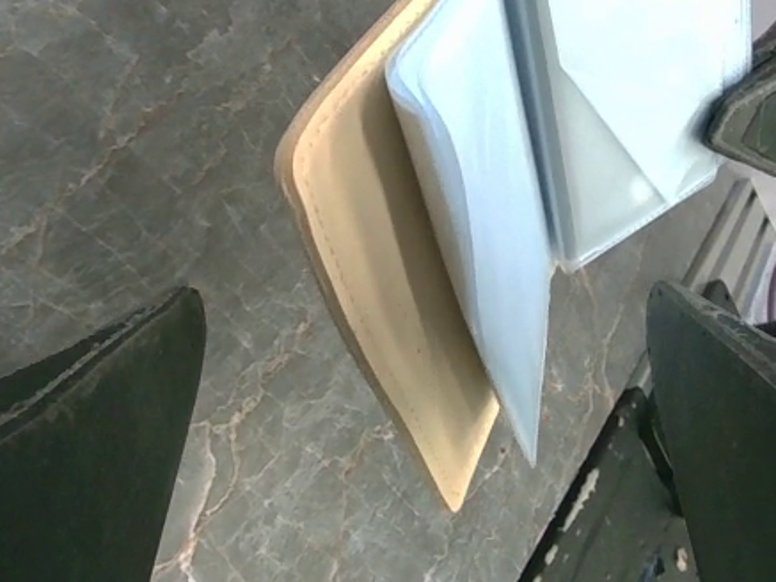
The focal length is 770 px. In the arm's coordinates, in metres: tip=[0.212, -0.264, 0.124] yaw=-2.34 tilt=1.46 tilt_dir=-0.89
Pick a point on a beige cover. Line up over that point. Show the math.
Beige cover: pixel (345, 171)
Spot straight below the gripper: (423, 303)
Offset right in the picture ≈ -0.037 m
Offset up in the picture ≈ 0.005 m
Picture right, in the arm's axes = (cos(yaw), sin(yaw)) = (cos(-2.34), sin(-2.34)) = (-0.696, -0.718)
Picture up, in the arm's axes = (-sin(yaw), cos(yaw)) = (0.718, -0.696)
Move = offset right × picture right + offset up × picture up = -0.037 × (-0.696, -0.718) + 0.005 × (0.718, -0.696) = (0.029, 0.023) m
Target = tip + move = (0.212, -0.264) + (0.029, 0.023) = (0.241, -0.241) m
Distance to move = √(0.029² + 0.023²) = 0.037 m
Lined up before moving (within 0.02 m)? 0.037 ≥ 0.02, so no
